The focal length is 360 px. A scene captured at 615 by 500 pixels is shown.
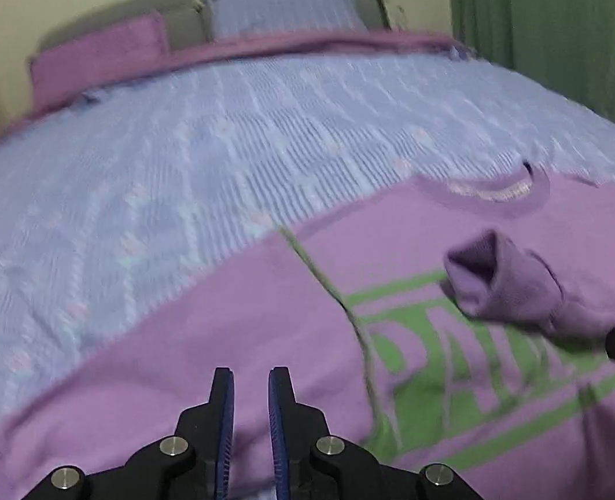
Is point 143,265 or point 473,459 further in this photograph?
point 143,265

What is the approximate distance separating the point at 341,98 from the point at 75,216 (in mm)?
402

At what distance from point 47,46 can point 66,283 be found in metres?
1.749

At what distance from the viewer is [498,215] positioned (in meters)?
0.285

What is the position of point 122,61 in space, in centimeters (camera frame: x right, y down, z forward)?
(-74.0, -83.1, 121.1)

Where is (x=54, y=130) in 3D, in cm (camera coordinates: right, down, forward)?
(-60.1, -31.6, 67.5)

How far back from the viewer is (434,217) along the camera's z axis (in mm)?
280

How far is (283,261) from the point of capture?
246mm

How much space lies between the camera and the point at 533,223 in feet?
0.906

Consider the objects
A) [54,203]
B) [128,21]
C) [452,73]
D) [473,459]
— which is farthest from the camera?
[128,21]

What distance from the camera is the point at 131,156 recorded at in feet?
1.376

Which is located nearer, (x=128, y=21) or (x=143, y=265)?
(x=143, y=265)

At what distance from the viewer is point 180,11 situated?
4.377ft

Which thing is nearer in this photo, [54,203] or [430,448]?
[430,448]

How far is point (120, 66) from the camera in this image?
120.8 cm

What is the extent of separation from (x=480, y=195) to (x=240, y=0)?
5.012 ft

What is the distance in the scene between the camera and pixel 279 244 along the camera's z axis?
0.258 metres

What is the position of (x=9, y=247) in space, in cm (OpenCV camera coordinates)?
(-34.1, -1.2, 30.6)

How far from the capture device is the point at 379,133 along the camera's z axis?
40.8 cm

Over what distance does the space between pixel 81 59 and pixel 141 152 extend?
50.87 inches

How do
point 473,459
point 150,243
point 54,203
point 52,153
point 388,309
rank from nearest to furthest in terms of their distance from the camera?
point 473,459 < point 388,309 < point 150,243 < point 54,203 < point 52,153

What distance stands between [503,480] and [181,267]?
0.834 feet

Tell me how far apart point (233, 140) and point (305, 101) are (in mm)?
159
